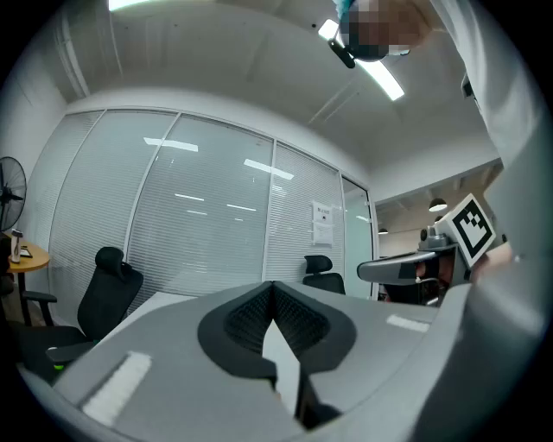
Relative to the camera, the spot at pixel 301,168 sits at a depth of 1.53 m.
Looking at the spot at pixel 361,191 and the spot at pixel 173,240, the camera sits closer to the spot at pixel 173,240.
Measured from the camera, the farther of the spot at pixel 267,203 and the spot at pixel 290,130 is the spot at pixel 290,130.
The spot at pixel 258,142 has a depth from the camera of 1.32 m.
From the lens, the spot at pixel 297,153 is about 1.57 m away.
The spot at pixel 297,153 and the spot at pixel 290,130 are 0.40 m apart.
